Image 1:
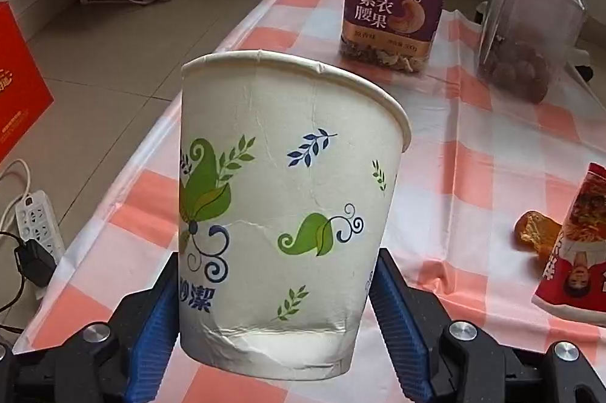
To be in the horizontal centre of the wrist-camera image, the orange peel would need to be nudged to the left.
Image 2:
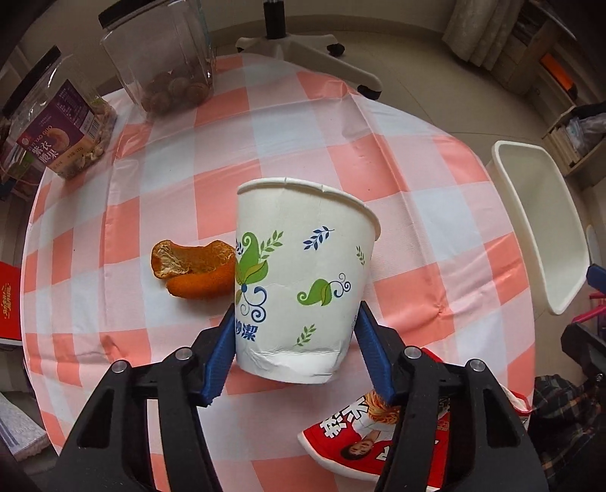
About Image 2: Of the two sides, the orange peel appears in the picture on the left.
